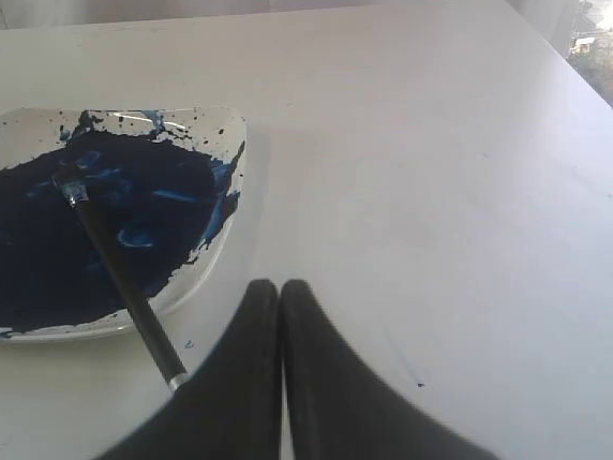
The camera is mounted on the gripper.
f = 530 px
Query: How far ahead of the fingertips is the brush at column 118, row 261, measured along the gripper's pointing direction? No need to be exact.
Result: About 20 cm
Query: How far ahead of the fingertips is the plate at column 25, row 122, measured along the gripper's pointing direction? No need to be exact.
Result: About 36 cm
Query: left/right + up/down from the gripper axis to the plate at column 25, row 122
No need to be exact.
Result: Left by 21 cm, down by 4 cm
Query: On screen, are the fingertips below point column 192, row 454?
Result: No
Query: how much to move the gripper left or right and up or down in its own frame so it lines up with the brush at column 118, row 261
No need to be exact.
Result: Left by 10 cm, down by 10 cm
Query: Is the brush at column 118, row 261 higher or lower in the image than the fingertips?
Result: Higher
